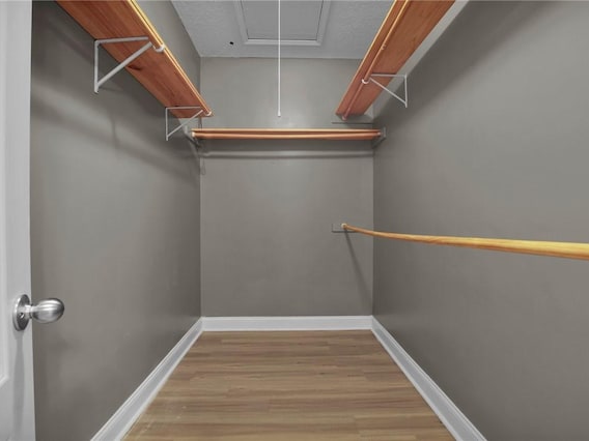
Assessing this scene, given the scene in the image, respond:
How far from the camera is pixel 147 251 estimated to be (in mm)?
1574

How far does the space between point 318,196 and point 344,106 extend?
0.76m

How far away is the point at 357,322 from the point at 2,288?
2477 mm

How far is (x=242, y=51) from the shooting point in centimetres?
244

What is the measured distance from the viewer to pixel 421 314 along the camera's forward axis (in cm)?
167

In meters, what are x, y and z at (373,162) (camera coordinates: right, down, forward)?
(0.69, -0.51, 2.57)

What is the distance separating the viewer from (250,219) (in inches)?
101

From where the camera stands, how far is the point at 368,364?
1.97 m

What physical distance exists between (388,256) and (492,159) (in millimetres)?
1216

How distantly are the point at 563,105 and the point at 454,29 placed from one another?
2.46 ft

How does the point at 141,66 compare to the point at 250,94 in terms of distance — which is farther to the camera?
the point at 250,94

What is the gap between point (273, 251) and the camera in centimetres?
256

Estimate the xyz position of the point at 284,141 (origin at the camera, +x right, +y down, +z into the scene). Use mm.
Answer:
(-87, -686, 2528)

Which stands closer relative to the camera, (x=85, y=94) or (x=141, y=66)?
(x=85, y=94)

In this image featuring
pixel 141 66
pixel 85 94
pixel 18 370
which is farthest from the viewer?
pixel 141 66

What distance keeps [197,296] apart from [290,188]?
3.96ft

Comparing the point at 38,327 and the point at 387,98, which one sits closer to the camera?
the point at 38,327

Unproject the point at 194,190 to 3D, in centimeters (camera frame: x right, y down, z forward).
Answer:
(-82, -24, 239)

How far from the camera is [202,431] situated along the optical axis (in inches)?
53.1

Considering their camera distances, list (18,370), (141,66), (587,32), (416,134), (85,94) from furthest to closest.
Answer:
(416,134), (141,66), (85,94), (587,32), (18,370)

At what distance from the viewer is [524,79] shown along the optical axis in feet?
3.16

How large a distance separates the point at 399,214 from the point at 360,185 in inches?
26.0

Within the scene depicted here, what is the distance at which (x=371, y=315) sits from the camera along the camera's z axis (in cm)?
259
